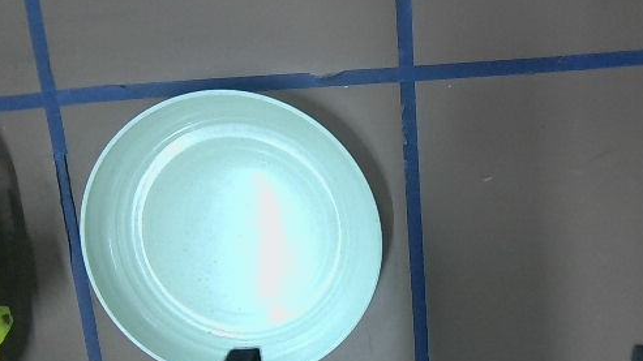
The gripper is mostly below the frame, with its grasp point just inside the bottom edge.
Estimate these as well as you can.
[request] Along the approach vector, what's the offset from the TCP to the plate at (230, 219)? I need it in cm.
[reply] 25.7 centimeters
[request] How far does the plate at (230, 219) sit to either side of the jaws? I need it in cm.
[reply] left by 13.5 centimeters
